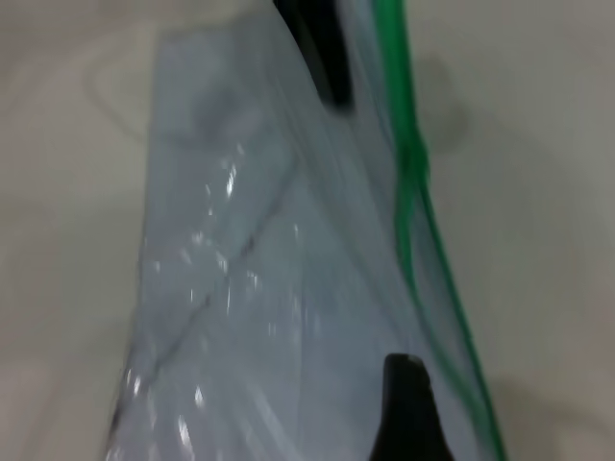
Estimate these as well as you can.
Query: Say which is more distant from the camera: the spot at pixel (512, 226) or the spot at pixel (175, 16).
a) the spot at pixel (175, 16)
b) the spot at pixel (512, 226)
Result: a
Query: What's the depth to the spot at pixel (571, 63)?
a) 36.1 centimetres
b) 69.7 centimetres
c) 18.7 centimetres
d) 9.7 centimetres
Result: a
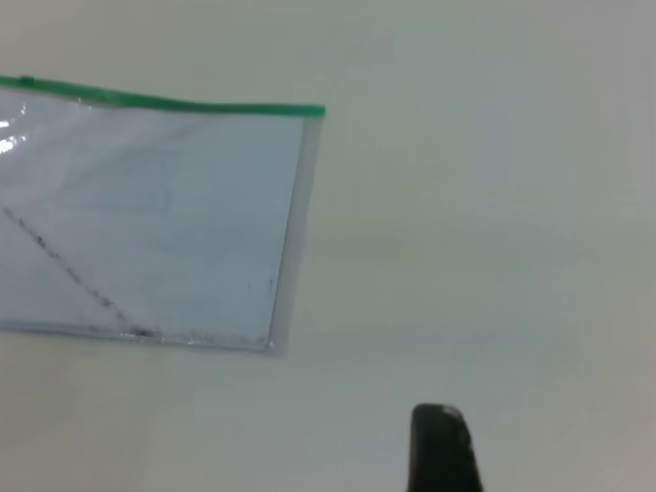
Query: What's the depth to the spot at pixel (316, 132)?
a) 20.4 centimetres
b) 64.6 centimetres
c) 29.9 centimetres
d) 44.0 centimetres
Result: b
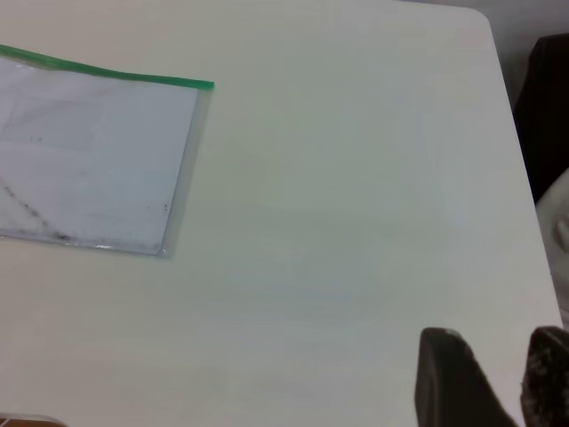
Query: What's the depth to the spot at pixel (55, 316)?
a) 32.1 centimetres
b) 47.8 centimetres
Result: b
